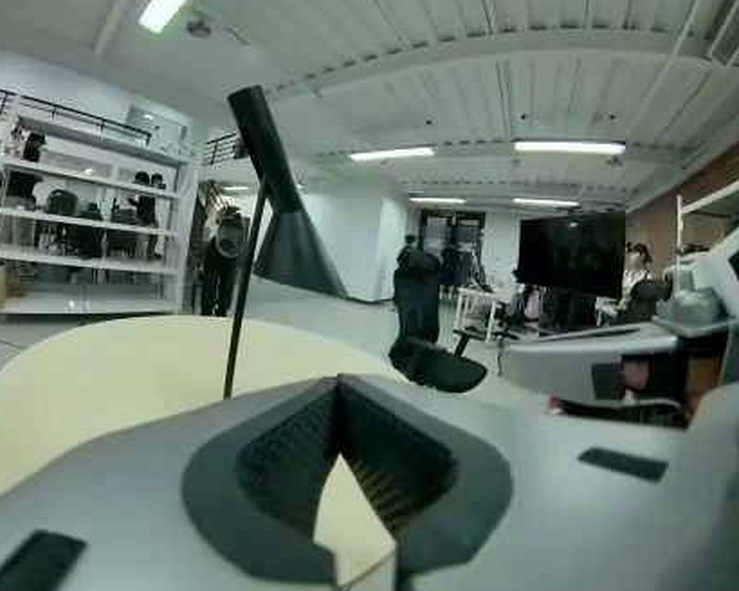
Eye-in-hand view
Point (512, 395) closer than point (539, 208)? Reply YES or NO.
YES
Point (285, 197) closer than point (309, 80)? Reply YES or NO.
YES
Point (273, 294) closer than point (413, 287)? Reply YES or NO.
NO
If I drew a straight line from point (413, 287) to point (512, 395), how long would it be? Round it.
1.7 m
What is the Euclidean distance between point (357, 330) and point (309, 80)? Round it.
3.4 m
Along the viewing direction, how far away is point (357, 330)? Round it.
4.1 m
